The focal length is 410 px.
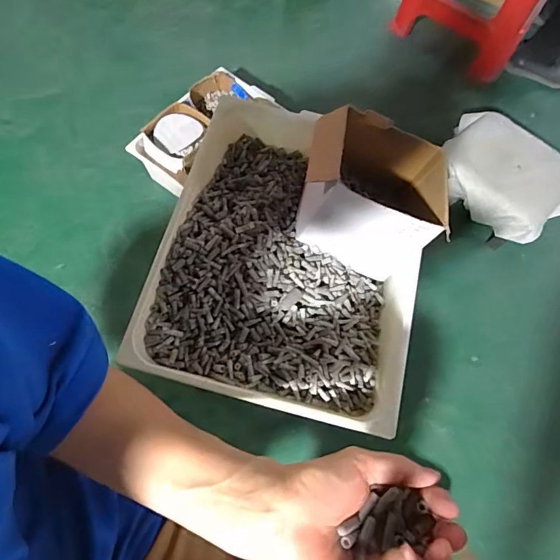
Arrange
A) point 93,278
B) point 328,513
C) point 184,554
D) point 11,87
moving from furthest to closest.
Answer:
point 11,87
point 93,278
point 184,554
point 328,513

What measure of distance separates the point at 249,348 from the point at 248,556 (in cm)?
21.1

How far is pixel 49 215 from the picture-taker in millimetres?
1010

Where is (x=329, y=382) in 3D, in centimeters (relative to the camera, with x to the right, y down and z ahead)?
(5.0, 10.5, 42.3)

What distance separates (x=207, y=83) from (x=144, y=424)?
915 mm

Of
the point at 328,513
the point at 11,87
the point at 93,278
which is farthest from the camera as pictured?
the point at 11,87

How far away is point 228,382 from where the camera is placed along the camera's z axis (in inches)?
16.03

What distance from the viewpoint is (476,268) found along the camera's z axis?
1003 millimetres

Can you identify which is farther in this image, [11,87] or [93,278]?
[11,87]

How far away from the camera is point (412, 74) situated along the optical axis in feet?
4.018

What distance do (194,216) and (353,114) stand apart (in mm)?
210

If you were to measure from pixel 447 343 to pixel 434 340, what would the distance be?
3.1 cm

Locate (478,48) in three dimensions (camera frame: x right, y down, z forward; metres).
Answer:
(0.545, -0.637, 1.133)

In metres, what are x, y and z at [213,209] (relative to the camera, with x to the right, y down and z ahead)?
(-0.077, -0.080, 0.472)

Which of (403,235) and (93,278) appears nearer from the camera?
(403,235)

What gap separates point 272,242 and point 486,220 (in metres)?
0.722

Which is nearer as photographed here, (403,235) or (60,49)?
(403,235)

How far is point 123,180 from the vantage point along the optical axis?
40.50 inches

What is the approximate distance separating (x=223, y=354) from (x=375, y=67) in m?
1.179

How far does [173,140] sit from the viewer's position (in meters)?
0.956

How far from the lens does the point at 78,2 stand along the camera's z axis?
1226mm

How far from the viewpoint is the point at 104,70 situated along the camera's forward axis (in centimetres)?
113.5

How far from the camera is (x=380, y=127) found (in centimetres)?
46.4
